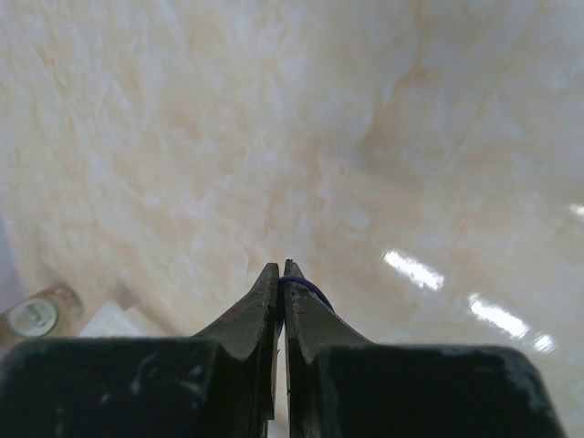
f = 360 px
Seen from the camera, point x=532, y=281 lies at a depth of 7.1 inches.
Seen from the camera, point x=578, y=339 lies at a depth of 7.1 inches.
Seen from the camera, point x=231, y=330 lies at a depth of 3.2 inches.
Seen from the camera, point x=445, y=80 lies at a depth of 6.4 inches.
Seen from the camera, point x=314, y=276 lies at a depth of 10.0 inches.
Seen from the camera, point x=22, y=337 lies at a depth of 17.0 inches.
